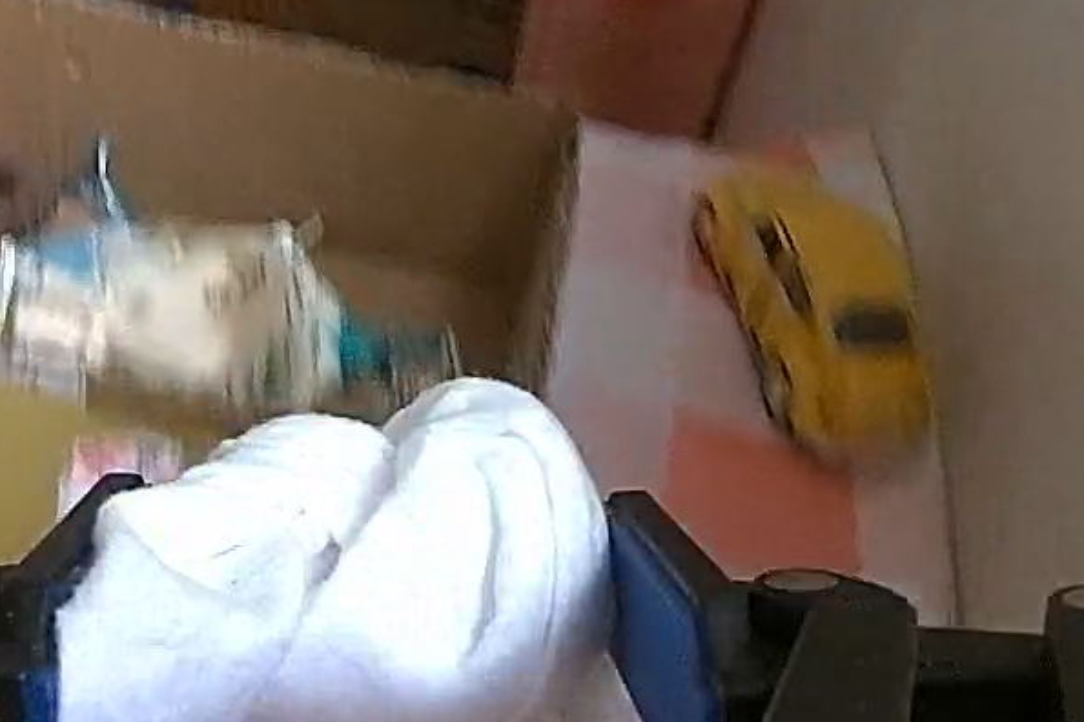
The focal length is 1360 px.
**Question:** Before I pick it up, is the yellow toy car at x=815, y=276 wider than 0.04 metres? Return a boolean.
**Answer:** True

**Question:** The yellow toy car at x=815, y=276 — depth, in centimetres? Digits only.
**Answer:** 37.5

